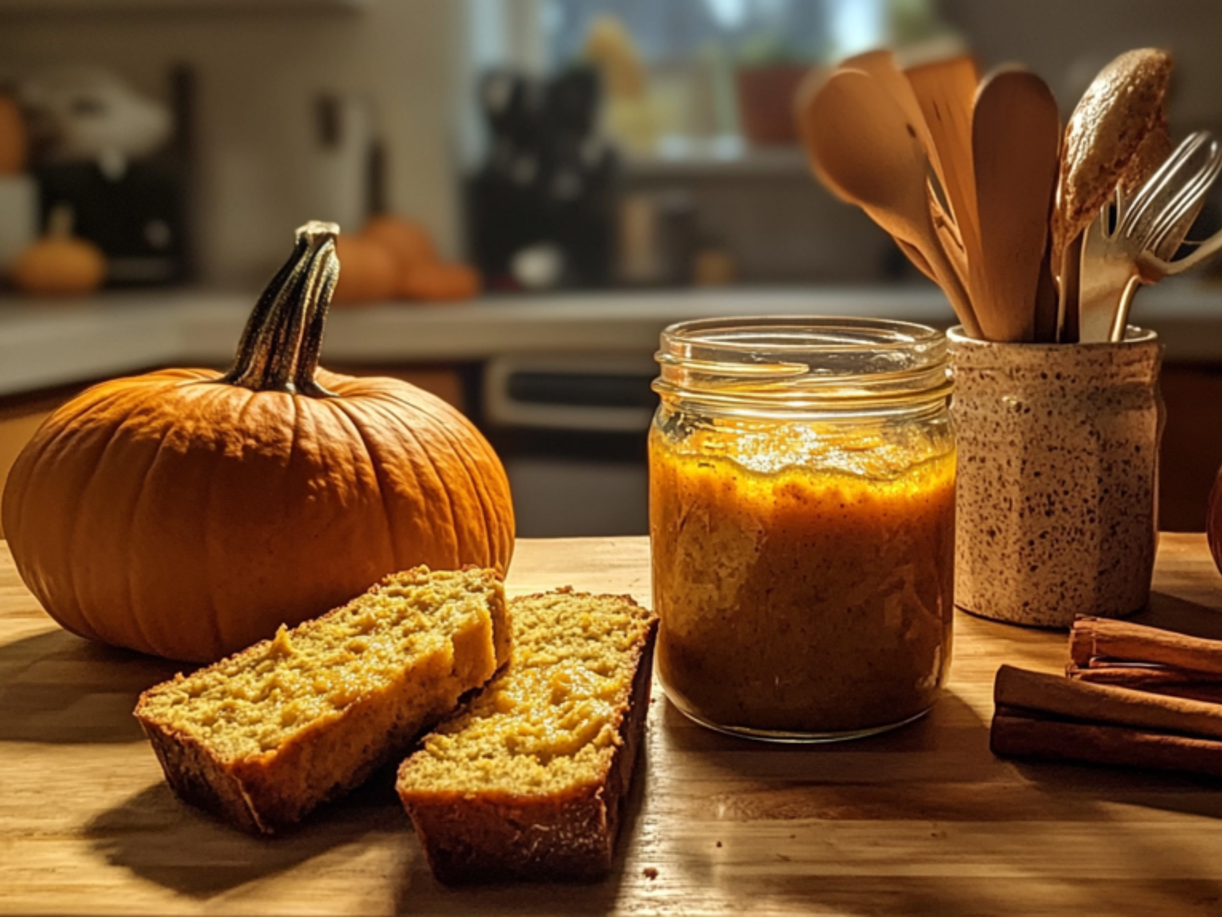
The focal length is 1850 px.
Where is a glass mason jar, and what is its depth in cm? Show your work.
Position in the image: (802, 524)
Opposite edges: (799, 320), (805, 737)
Span in pixels = √((805 - 799)² + (737 - 320)²) = 417 px
Physical span ≈ 11.9 cm
Depth = focal length × physical span / span in pixels = 1850 × 11.9 / 417 = 52.8 cm
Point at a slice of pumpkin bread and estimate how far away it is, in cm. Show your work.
Position in the image: (326, 698)
Opposite edges: (165, 777), (502, 607)
Span in pixels = √((502 - 165)² + (777 - 607)²) = 377 px
Physical span ≈ 10.1 cm
Depth = focal length × physical span / span in pixels = 1850 × 10.1 / 377 = 49.6 cm
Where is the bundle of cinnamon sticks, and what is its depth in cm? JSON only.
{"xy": [1194, 703], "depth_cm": 51.8}
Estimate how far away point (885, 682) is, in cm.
52.8
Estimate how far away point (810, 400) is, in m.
0.52
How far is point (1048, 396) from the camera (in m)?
0.61
